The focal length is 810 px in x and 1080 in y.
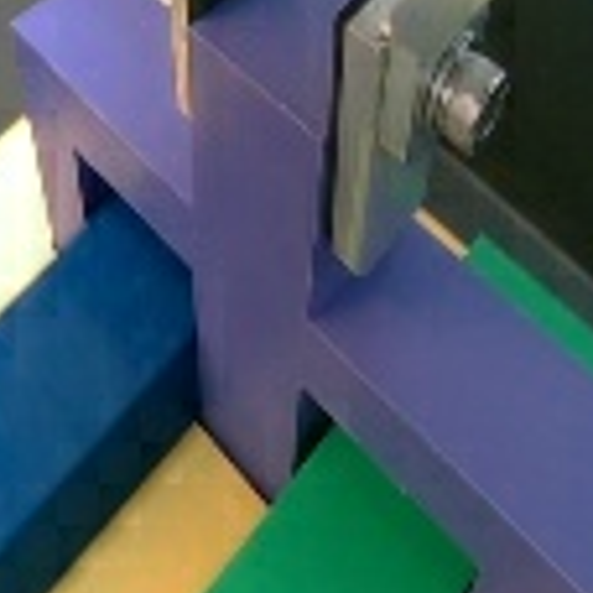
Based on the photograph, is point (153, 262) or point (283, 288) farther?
point (153, 262)

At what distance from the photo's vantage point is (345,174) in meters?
0.128

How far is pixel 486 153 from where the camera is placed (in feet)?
0.996

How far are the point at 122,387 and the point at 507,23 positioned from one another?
172 mm

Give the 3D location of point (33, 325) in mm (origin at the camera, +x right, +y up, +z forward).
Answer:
(-61, -5, 185)

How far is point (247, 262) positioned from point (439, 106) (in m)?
0.056

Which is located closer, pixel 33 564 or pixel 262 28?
pixel 262 28

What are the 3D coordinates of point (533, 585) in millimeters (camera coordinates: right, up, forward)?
(40, -37, 140)

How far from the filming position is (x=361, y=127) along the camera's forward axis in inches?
4.75

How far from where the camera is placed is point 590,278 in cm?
28.9

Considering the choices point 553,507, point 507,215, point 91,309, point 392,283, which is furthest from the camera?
point 507,215

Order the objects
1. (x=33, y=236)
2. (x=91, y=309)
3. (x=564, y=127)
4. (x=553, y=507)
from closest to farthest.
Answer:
(x=553, y=507), (x=91, y=309), (x=33, y=236), (x=564, y=127)

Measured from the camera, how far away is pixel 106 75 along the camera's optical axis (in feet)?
0.601

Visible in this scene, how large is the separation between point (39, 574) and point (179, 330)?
5.2 cm

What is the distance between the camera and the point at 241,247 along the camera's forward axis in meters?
0.158

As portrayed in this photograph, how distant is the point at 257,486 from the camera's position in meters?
0.203

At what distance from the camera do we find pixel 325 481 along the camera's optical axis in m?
0.169

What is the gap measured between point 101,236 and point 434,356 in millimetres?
88

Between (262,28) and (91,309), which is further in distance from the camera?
(91,309)

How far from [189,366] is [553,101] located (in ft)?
0.505

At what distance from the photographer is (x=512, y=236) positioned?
11.71 inches

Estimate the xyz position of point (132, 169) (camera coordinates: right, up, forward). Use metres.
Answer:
(-0.036, 0.021, 0.178)

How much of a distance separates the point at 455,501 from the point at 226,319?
5.8 cm
